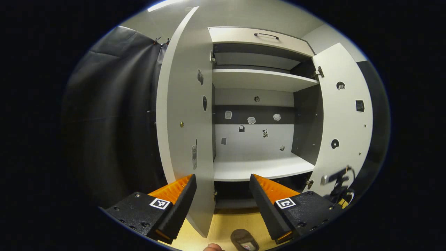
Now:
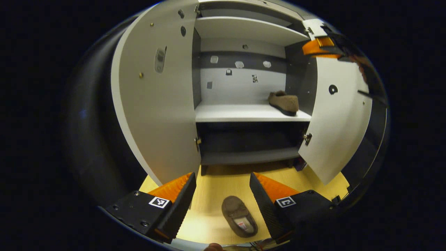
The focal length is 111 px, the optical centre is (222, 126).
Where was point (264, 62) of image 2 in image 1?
[274, 116]
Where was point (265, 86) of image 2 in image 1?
[274, 141]
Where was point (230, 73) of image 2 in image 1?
[242, 129]
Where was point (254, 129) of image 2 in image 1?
hidden
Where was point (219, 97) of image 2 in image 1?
[233, 150]
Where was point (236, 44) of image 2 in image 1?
[248, 97]
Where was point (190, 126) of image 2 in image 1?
[211, 186]
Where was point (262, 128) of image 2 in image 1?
hidden
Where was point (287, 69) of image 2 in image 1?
[296, 119]
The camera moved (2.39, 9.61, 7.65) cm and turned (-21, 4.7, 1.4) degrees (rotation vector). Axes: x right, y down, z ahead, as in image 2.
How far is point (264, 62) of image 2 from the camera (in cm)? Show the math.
Same point in image 1: (274, 116)
Lens distortion: too large to triangulate
Depth by eye ≈ 48.4 cm
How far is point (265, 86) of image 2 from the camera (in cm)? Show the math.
Same point in image 1: (274, 141)
Lens distortion: too large to triangulate
Depth by eye ≈ 54.9 cm
